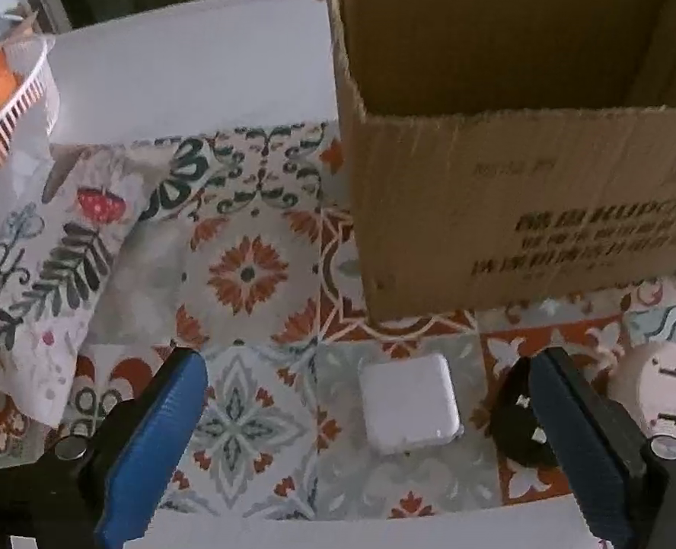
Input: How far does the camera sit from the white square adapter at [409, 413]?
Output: Approx. 21.2 cm
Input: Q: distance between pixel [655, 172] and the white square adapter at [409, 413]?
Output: Approx. 15.5 cm
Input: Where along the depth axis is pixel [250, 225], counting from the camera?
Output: Approx. 31.9 cm
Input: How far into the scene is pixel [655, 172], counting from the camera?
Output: Approx. 16.1 cm
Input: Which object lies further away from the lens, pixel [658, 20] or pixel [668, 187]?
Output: Pixel [658, 20]
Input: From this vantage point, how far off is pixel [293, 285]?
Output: Approx. 29.0 cm
